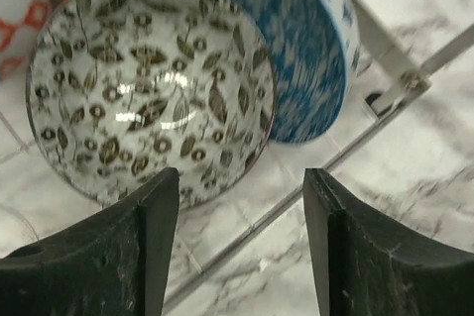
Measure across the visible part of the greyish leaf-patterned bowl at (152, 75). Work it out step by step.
Actual size ≈ 11.4 cm
Edges: (27, 84), (274, 93)
Size in pixels = sqrt((274 - 27)^2 + (93 - 84)^2) = 247 px
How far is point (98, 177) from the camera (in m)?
0.193
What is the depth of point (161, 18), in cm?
21.5
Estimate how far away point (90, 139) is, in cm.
20.7
